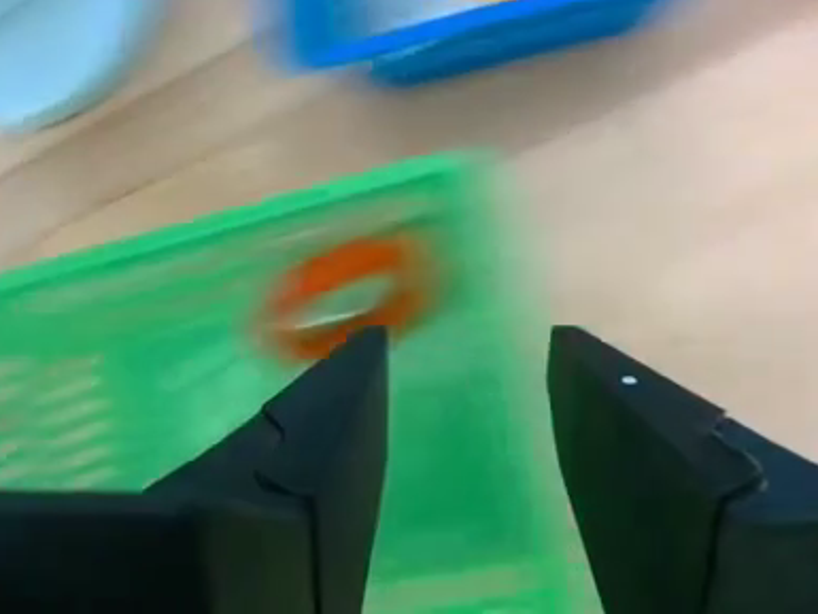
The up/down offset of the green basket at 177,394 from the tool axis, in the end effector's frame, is 7 cm down.
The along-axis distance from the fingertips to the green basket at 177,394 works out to 9 cm.
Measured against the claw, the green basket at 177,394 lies left.
